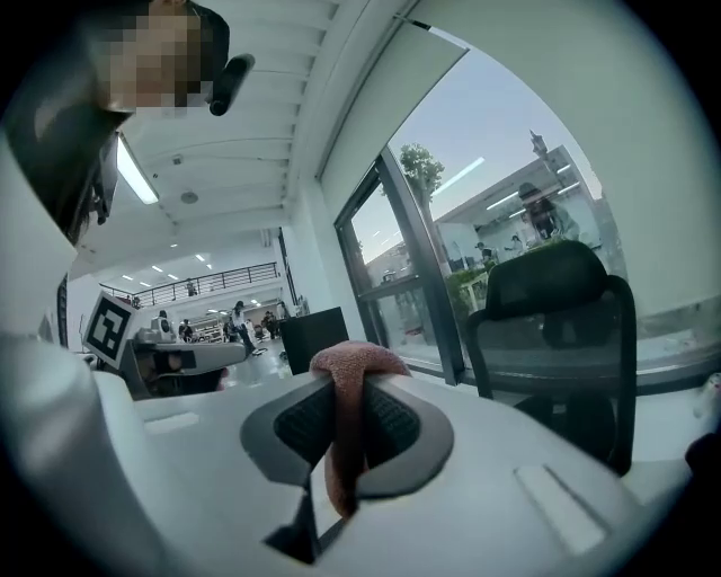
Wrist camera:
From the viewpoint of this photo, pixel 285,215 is 2.65 meters away.
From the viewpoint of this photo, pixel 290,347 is 0.88 meters away.
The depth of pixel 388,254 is 1.27 meters.
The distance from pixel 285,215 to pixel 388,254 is 2.21 meters.
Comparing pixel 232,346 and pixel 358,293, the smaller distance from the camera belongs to pixel 232,346.
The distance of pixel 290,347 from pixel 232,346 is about 0.81 meters.
